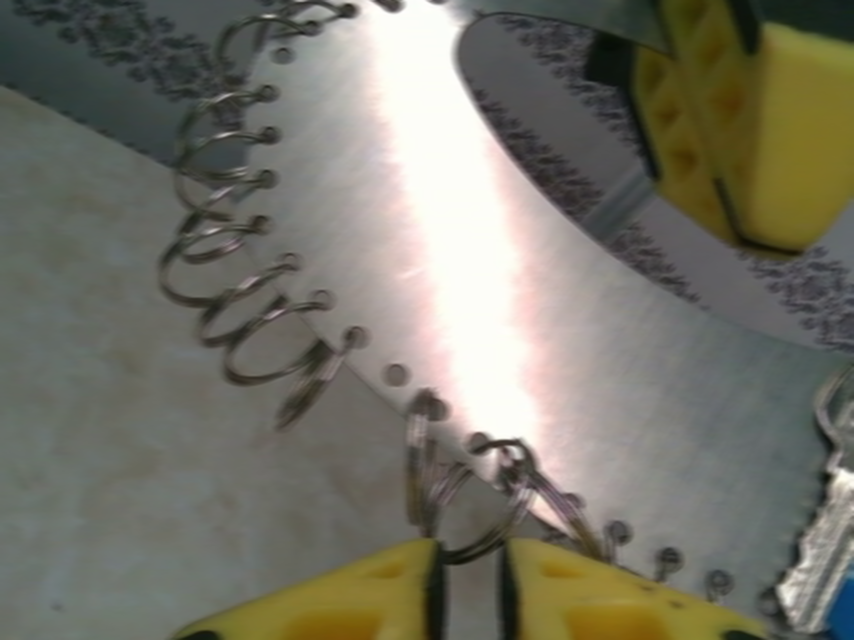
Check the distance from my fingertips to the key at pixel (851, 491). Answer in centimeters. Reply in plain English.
The gap is 7.9cm.
